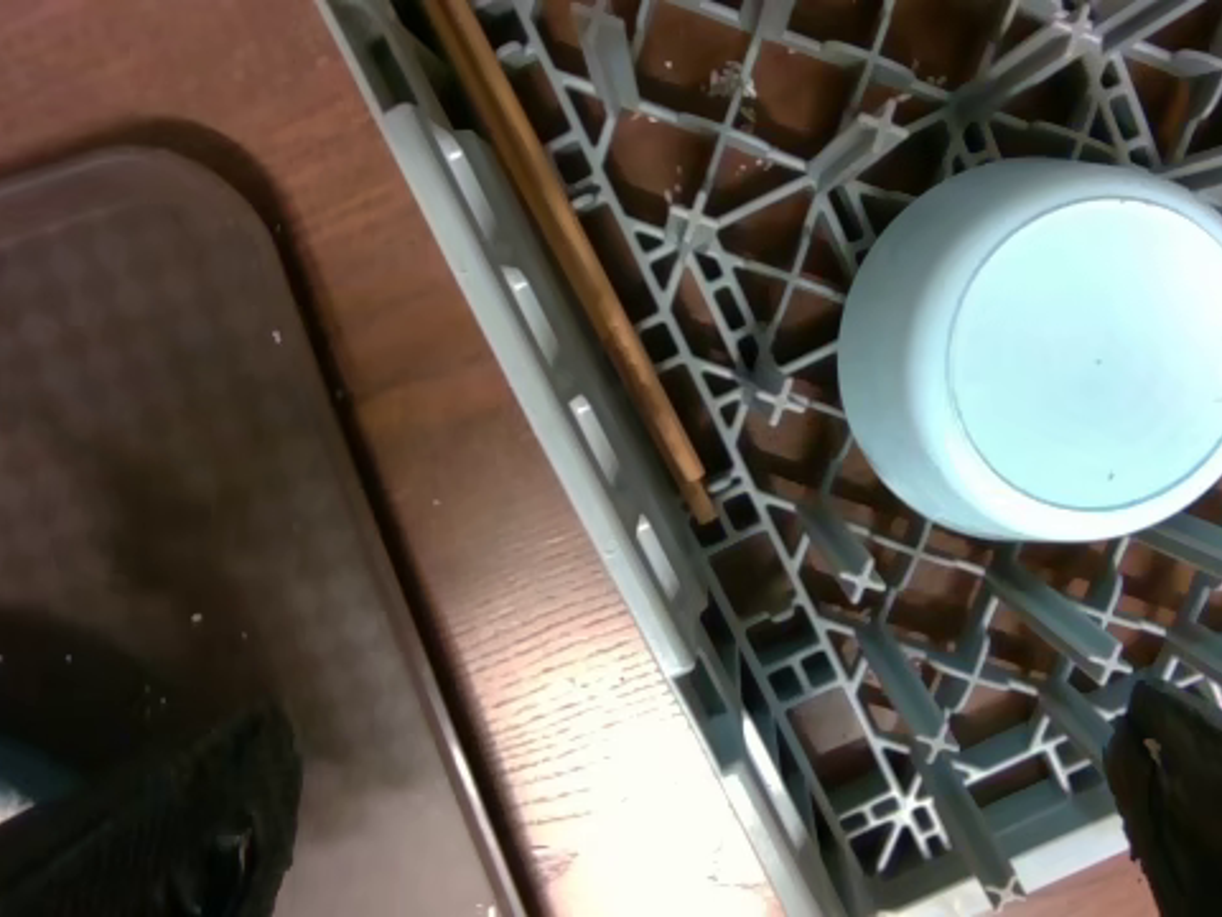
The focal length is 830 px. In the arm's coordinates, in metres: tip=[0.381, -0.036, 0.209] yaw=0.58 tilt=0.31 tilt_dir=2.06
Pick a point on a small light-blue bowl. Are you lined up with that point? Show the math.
Small light-blue bowl: pixel (1052, 352)
Spot straight below the gripper: (678, 491)
Offset right in the picture ≈ 0.096 m
Offset up in the picture ≈ 0.047 m
Picture right, in the arm's axes = (cos(yaw), sin(yaw)) = (cos(0.58), sin(0.58)) = (0.836, 0.548)
Picture up, in the arm's axes = (-sin(yaw), cos(yaw)) = (-0.548, 0.836)
Move = offset right * picture right + offset up * picture up = 0.096 * (0.836, 0.548) + 0.047 * (-0.548, 0.836) = (0.054, 0.092) m
New position = tip + move = (0.381, -0.036) + (0.054, 0.092) = (0.435, 0.056) m
Distance to move = sqrt(0.054^2 + 0.092^2) = 0.107 m
Lined up (within 0.02 m)? 0.107 >= 0.02, so no
